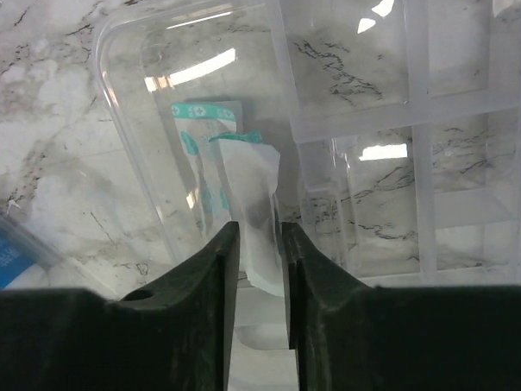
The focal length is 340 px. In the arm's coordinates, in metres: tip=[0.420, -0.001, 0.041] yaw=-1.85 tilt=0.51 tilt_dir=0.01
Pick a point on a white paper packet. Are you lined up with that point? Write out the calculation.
White paper packet: pixel (254, 227)
Where the gripper would land: (262, 223)
Offset right in the picture: about -0.005 m
Offset up in the picture: about -0.002 m
Picture right, in the arm's axes = (cos(yaw), sin(yaw)) = (cos(-1.85), sin(-1.85)) = (-0.276, -0.961)
Picture up, in the arm's axes = (-sin(yaw), cos(yaw)) = (0.961, -0.276)
Move = offset right * picture right + offset up * picture up = -0.005 * (-0.276, -0.961) + (-0.002) * (0.961, -0.276) = (-0.001, 0.005) m
Goal = tip + move = (0.420, -0.001) + (-0.001, 0.005) = (0.419, 0.004) m
Distance to move = sqrt((-0.001)^2 + 0.005^2) = 0.005 m
Lined up (within 0.02 m)? 0.005 < 0.02, so yes
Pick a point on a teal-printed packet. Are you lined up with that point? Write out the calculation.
Teal-printed packet: pixel (202, 123)
Where the gripper would land: (262, 223)
Offset right in the picture: about -0.027 m
Offset up in the picture: about 0.043 m
Picture right, in the arm's axes = (cos(yaw), sin(yaw)) = (cos(-1.85), sin(-1.85)) = (-0.276, -0.961)
Picture up, in the arm's axes = (-sin(yaw), cos(yaw)) = (0.961, -0.276)
Move = offset right * picture right + offset up * picture up = -0.027 * (-0.276, -0.961) + 0.043 * (0.961, -0.276) = (0.049, 0.014) m
Goal = tip + move = (0.420, -0.001) + (0.049, 0.014) = (0.469, 0.013) m
Distance to move = sqrt(0.049^2 + 0.014^2) = 0.051 m
Lined up (within 0.02 m)? 0.051 >= 0.02, so no
